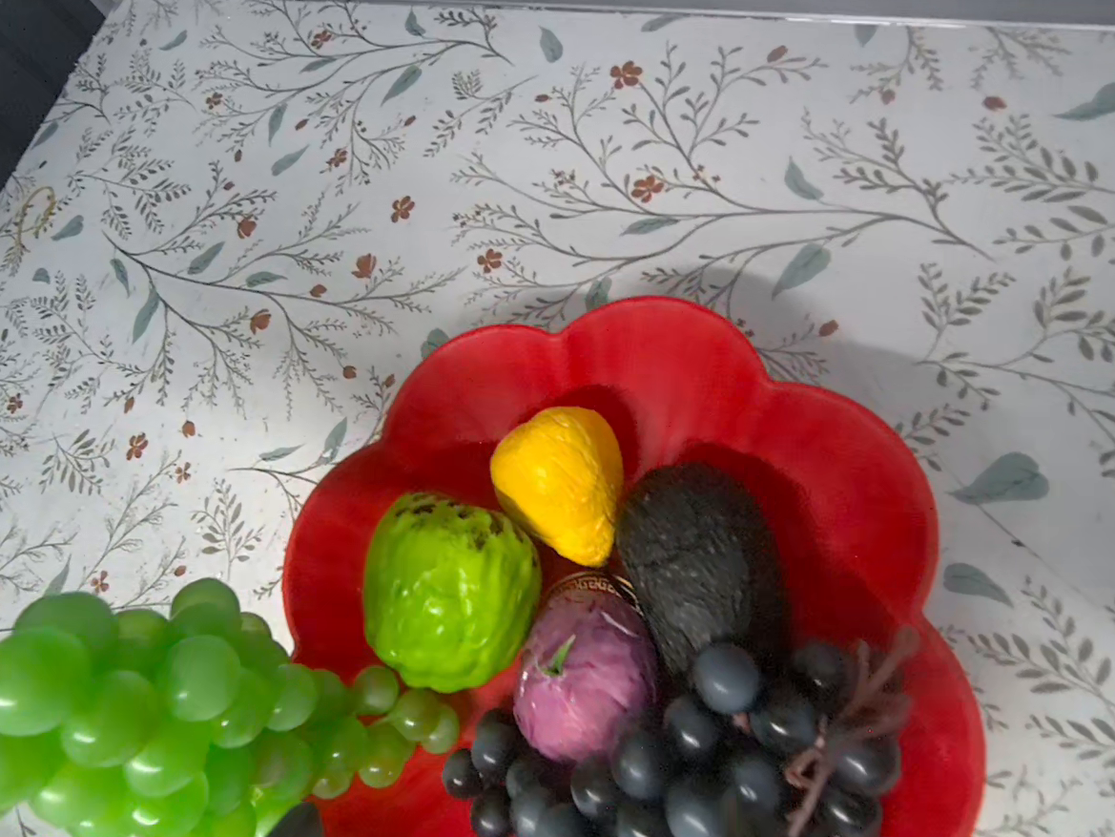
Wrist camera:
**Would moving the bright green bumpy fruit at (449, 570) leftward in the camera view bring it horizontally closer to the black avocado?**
no

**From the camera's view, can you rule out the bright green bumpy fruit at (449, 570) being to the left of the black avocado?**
no

